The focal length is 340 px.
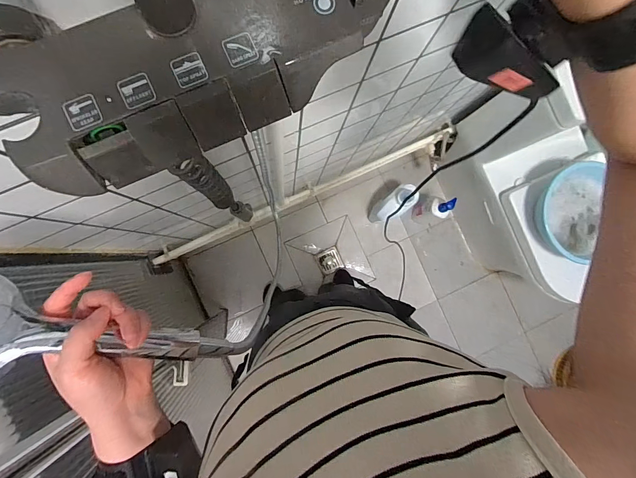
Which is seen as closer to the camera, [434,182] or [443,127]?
[443,127]

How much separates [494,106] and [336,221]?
2.196 ft

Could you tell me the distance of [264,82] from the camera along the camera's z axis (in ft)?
0.55

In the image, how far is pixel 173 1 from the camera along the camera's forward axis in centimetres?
14.5

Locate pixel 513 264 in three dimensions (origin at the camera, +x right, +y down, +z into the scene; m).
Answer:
(0.656, 0.086, 1.135)

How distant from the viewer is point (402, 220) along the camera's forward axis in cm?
139.5

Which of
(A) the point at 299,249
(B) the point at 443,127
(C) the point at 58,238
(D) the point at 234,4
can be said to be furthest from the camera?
(A) the point at 299,249

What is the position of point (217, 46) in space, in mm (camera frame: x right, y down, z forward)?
(-48, -92, 162)

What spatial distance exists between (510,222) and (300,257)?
0.74 metres

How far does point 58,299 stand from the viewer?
0.28m

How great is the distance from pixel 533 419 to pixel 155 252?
3.349ft

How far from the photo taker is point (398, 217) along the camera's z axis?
1.39 m

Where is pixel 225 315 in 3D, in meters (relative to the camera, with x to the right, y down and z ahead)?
(-0.347, 0.286, 1.274)

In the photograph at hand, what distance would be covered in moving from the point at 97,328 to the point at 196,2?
0.25m

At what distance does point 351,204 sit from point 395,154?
291mm

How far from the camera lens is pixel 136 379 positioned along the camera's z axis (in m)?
0.30

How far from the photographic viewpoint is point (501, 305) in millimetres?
1374

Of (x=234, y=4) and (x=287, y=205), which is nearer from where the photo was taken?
(x=234, y=4)

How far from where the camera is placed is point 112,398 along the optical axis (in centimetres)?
27.9

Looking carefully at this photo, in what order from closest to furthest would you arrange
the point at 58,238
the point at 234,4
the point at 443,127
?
the point at 234,4
the point at 58,238
the point at 443,127

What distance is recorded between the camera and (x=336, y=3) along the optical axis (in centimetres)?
16.8

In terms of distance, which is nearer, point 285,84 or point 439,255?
point 285,84

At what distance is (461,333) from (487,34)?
1.38 metres
